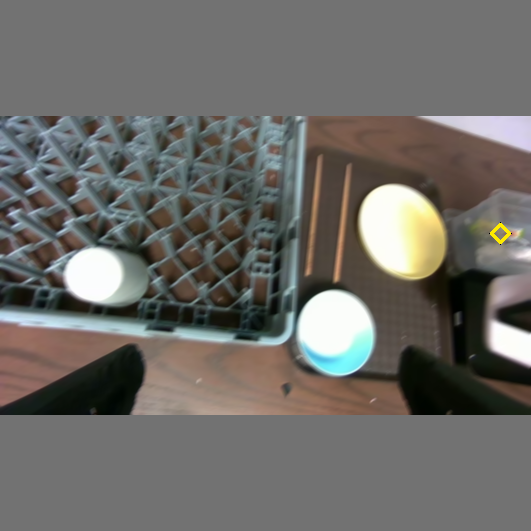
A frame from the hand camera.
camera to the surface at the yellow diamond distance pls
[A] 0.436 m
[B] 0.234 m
[A]
